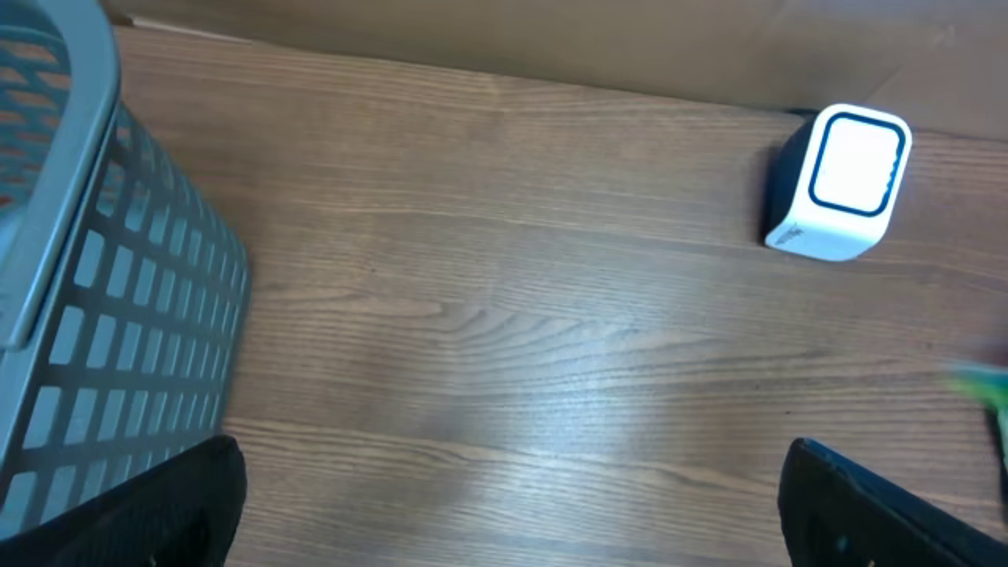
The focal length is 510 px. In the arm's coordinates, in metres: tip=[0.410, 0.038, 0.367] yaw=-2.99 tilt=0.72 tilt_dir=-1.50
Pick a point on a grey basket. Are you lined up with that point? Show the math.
Grey basket: pixel (123, 265)
Spot straight below the gripper: (473, 432)
Error right in the picture ~ -0.195 m
Error up in the picture ~ 0.086 m
Picture right, in the arm's axes = (cos(yaw), sin(yaw)) = (cos(-2.99), sin(-2.99)) = (-0.989, -0.151)
Picture up, in the arm's axes = (-sin(yaw), cos(yaw)) = (0.151, -0.989)
Move = error right * picture right + error up * picture up = -0.195 * (-0.989, -0.151) + 0.086 * (0.151, -0.989) = (0.206, -0.056) m
New position = tip + move = (0.410, 0.038) + (0.206, -0.056) = (0.616, -0.018) m
Distance to move = sqrt(0.206**2 + (-0.056)**2) = 0.213 m
Lined up (within 0.02 m)? 0.213 >= 0.02, so no
